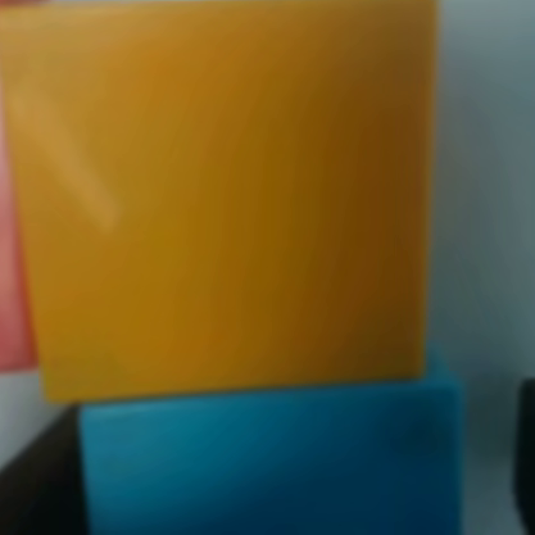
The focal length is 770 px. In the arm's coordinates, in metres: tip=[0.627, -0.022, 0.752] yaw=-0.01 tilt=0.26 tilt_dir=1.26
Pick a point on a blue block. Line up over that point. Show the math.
Blue block: pixel (352, 458)
Spot straight below the gripper: (312, 430)
Offset right in the picture ≈ 0.003 m
Offset up in the picture ≈ 0.004 m
Picture right, in the arm's axes = (cos(yaw), sin(yaw)) = (cos(-0.01), sin(-0.01)) = (1.000, -0.010)
Picture up, in the arm's axes = (-sin(yaw), cos(yaw)) = (0.010, 1.000)
Move = offset right × picture right + offset up × picture up = 0.003 × (1.000, -0.010) + 0.004 × (0.010, 1.000) = (0.003, 0.004) m
New position = tip + move = (0.627, -0.022) + (0.003, 0.004) = (0.630, -0.018) m
Distance to move = √(0.003² + 0.004²) = 0.005 m
Lined up before moving (within 0.02 m)? 0.005 < 0.02, so yes
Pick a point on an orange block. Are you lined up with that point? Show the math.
Orange block: pixel (221, 157)
Spot straight below the gripper: (312, 430)
Offset right in the picture ≈ -0.013 m
Offset up in the picture ≈ 0.043 m
Picture right, in the arm's axes = (cos(yaw), sin(yaw)) = (cos(-0.01), sin(-0.01)) = (1.000, -0.010)
Picture up, in the arm's axes = (-sin(yaw), cos(yaw)) = (0.010, 1.000)
Move = offset right × picture right + offset up × picture up = -0.013 × (1.000, -0.010) + 0.043 × (0.010, 1.000) = (-0.013, 0.043) m
New position = tip + move = (0.627, -0.022) + (-0.013, 0.043) = (0.614, 0.021) m
Distance to move = √((-0.013)² + 0.043²) = 0.045 m
Lined up (within 0.02 m)? 0.045 ≥ 0.02, so no
